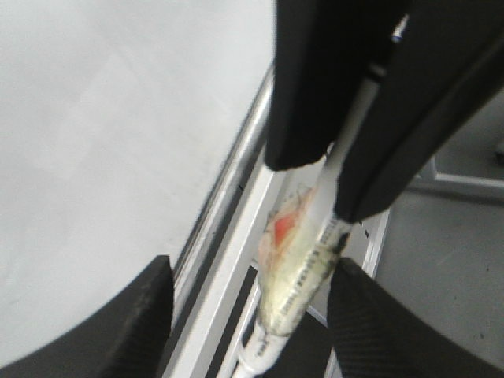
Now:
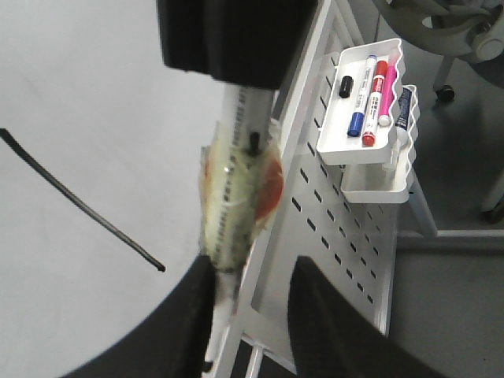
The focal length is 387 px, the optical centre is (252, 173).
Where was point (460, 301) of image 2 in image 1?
[444, 242]
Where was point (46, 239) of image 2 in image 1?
[51, 142]
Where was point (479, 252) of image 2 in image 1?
[473, 199]
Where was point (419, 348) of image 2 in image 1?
[396, 280]
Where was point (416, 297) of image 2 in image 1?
[402, 234]
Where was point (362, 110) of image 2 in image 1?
hidden
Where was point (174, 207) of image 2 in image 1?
[196, 122]
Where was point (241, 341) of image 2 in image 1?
[249, 268]
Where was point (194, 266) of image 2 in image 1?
on the gripper
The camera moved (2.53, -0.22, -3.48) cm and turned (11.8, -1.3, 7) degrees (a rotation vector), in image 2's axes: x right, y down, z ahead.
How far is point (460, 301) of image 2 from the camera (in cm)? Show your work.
In image 1: (444, 242)
Lens distortion: small
With the camera's turn undone = (444, 242) rotated by (-11.8, 1.3, -7) degrees = (479, 303)
Parallax in x = 479 − 460 = 19 px
Pixels from centre = 479 − 252 = 227 px
Depth = (focal length × move right − pixels from centre × move ahead) ÷ parallax = (387 × 2.53 − 227 × (-3.48)) ÷ 19 = (979.11 − (-789.96)) ÷ 19 = 1769.07 ÷ 19 = 93.1 cm
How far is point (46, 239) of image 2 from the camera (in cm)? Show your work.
In image 1: (51, 142)
Lens distortion: small
With the camera's turn undone = (51, 142) rotated by (-11.8, 1.3, -7) degrees = (62, 246)
Parallax in x = 62 − 46 = 16 px
Pixels from centre = 62 − 252 = -190 px
Depth = (focal length × move right − pixels from centre × move ahead) ÷ parallax = (387 × 2.53 − (-190) × (-3.48)) ÷ 16 = (979.11 − 661.2) ÷ 16 = 317.91 ÷ 16 = 19.9 cm
